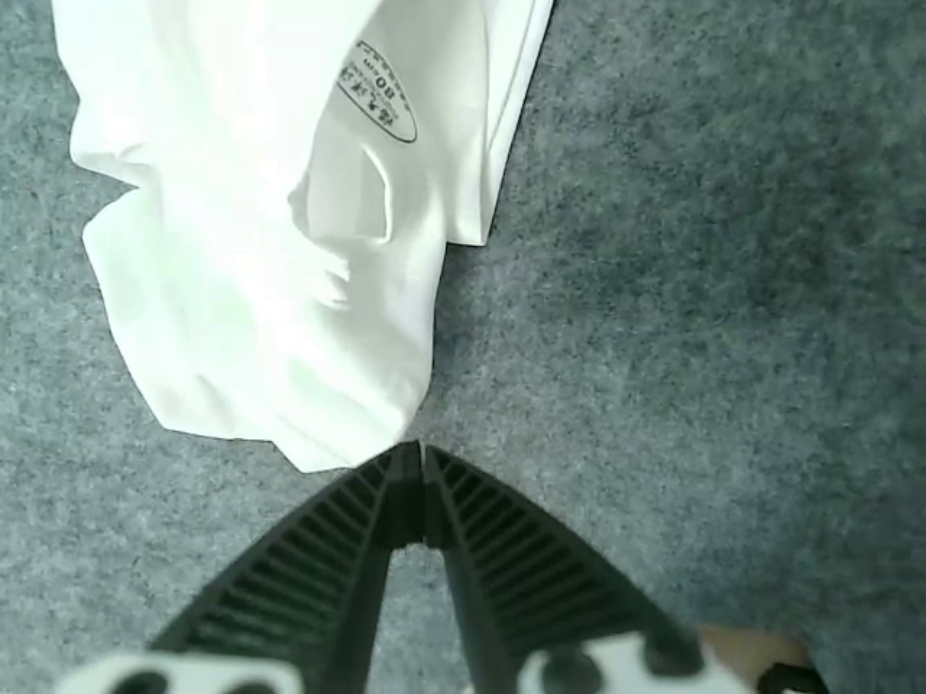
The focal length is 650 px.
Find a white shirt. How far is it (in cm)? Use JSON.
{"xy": [277, 217], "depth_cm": 13.8}
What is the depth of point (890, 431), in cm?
19.4
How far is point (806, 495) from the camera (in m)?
0.20
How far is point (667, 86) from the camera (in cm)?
18.6
